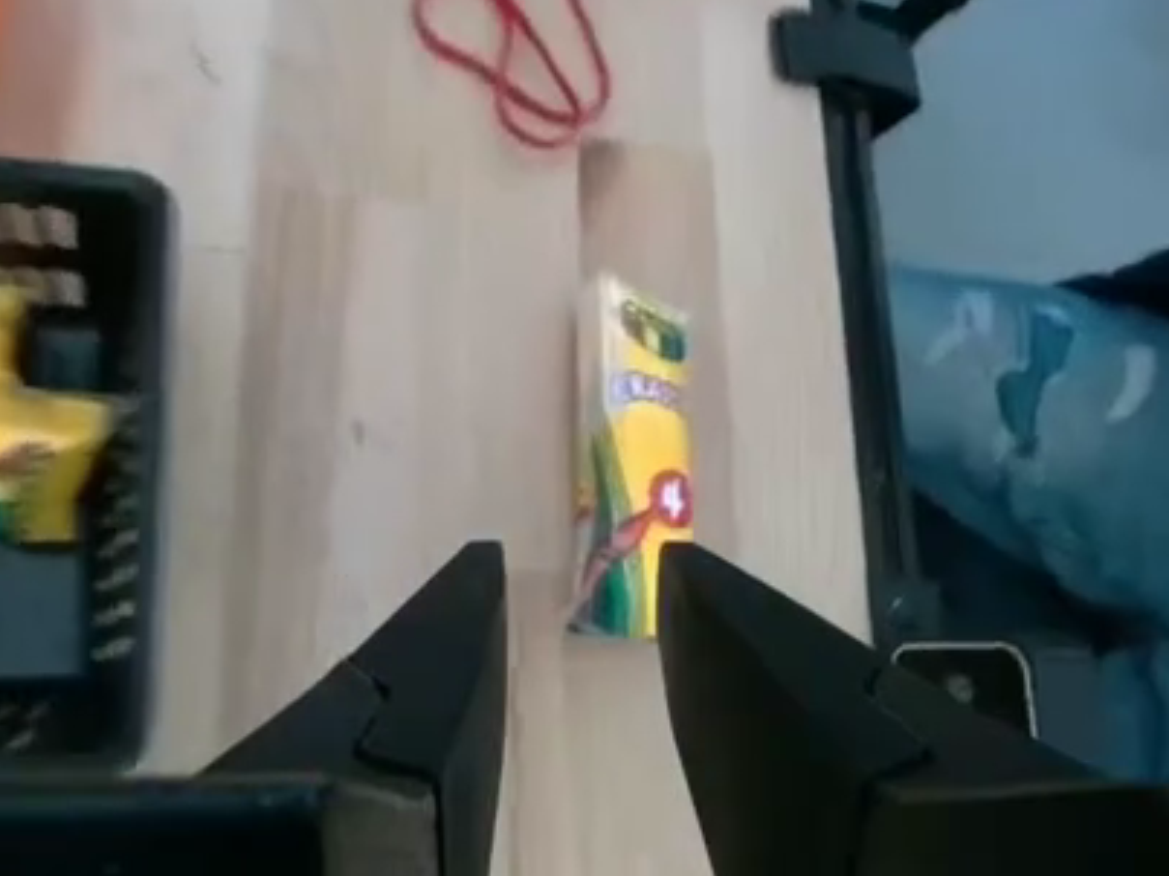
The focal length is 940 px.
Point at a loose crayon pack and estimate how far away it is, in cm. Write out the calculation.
Position in the image: (625, 462)
Edges: (628, 636), (641, 294)
Span in the image = sqrt((641 - 628)**2 + (636 - 294)**2) = 342 px
Real span ~ 9.0 cm
Depth = focal length * real span / span in the image = 940 * 9.0 / 342 = 24.7 cm
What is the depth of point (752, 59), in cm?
31.8
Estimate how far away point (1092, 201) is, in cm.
156.5
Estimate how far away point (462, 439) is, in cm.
25.1
